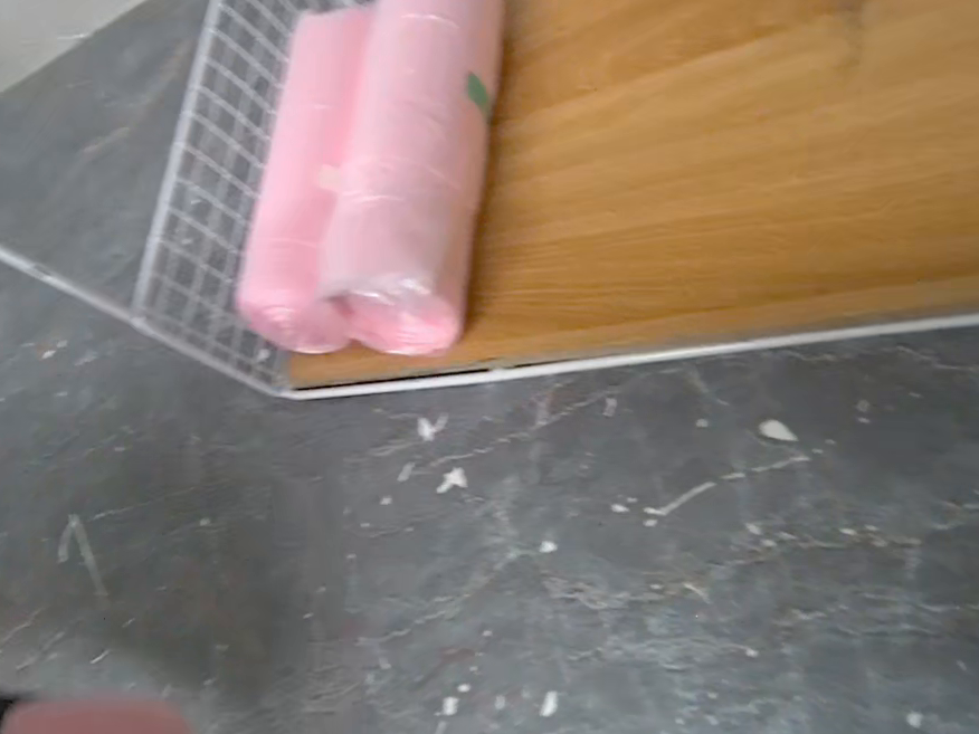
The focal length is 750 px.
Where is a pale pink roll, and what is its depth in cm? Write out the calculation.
Position in the image: (430, 66)
Edges: (347, 141), (484, 161)
Size in the image = sqrt((484 - 347)**2 + (161 - 141)**2) = 138 px
True size ~ 4.8 cm
Depth = focal length * true size / size in the image = 750 * 4.8 / 138 = 26.1 cm
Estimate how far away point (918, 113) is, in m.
0.205
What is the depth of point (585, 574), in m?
0.235
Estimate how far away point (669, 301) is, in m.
0.232
